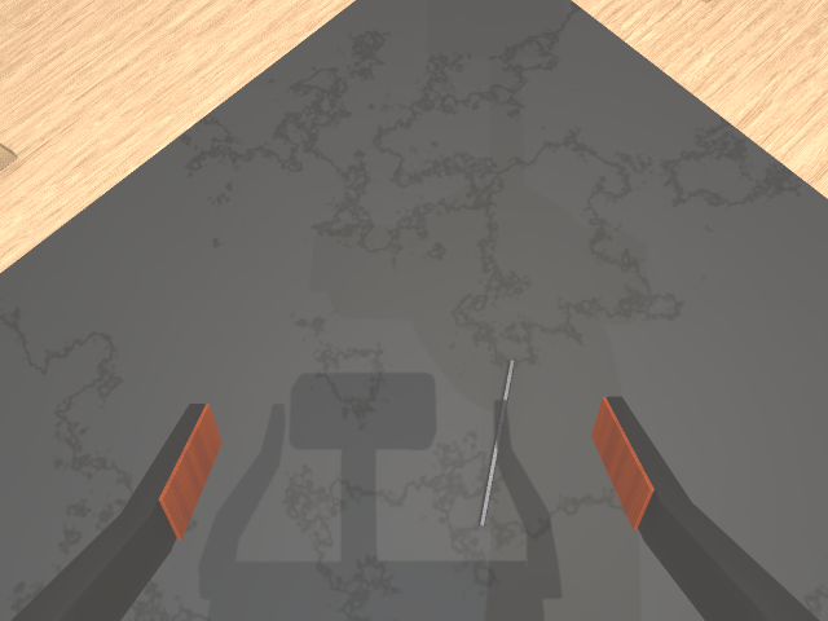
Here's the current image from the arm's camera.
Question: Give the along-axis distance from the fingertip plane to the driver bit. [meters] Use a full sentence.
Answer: In the gripper's forward direction, the gap from the tips to the driver bit measures 0.064 m.

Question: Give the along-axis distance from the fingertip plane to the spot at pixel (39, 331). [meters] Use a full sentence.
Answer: In the gripper's forward direction, the gap from the tips to the spot at pixel (39, 331) measures 0.120 m.

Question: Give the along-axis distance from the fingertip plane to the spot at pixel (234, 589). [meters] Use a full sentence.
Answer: In the gripper's forward direction, the gap from the tips to the spot at pixel (234, 589) measures 0.027 m.

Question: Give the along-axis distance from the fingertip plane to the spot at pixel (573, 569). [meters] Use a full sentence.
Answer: In the gripper's forward direction, the gap from the tips to the spot at pixel (573, 569) measures 0.026 m.

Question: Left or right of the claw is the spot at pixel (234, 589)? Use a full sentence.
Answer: The spot at pixel (234, 589) is positioned to the gripper's left.

